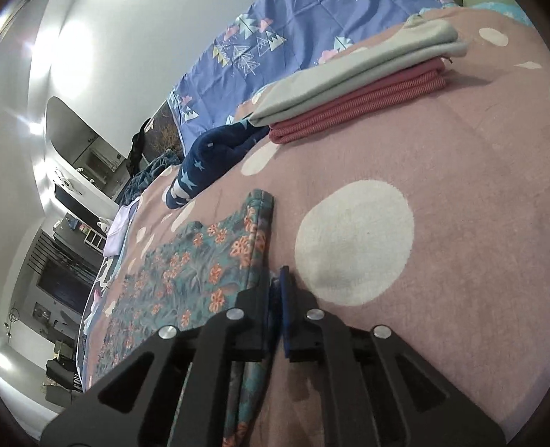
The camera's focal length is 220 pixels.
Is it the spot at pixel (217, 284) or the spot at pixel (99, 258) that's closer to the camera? the spot at pixel (217, 284)
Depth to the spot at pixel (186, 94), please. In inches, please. 37.3 inches
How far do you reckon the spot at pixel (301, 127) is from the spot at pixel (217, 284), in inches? 6.4 inches
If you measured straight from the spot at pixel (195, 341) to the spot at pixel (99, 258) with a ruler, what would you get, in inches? 196.7 inches
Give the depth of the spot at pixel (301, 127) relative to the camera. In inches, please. 7.8 inches
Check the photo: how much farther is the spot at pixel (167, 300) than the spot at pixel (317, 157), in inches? 1.5 inches
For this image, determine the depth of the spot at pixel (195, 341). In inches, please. 2.7 inches
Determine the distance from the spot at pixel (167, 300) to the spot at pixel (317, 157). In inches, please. 8.3 inches
